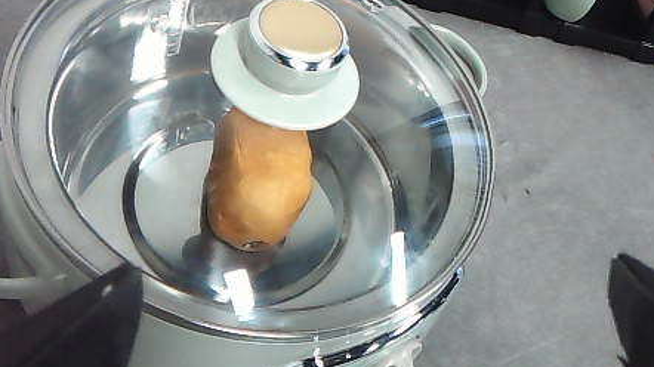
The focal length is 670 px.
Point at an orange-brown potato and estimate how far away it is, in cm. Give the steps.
Pixel: (259, 170)
Edges: (209, 172), (310, 194)
Size in pixels = sqrt((310 - 209)^2 + (194 - 172)^2) = 103 px
True size: about 5.7 cm
Depth = focal length * true size / size in pixels = 670 * 5.7 / 103 = 37.1 cm
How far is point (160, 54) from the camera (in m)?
0.40
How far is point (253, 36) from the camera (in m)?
0.29
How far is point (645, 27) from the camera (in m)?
0.71
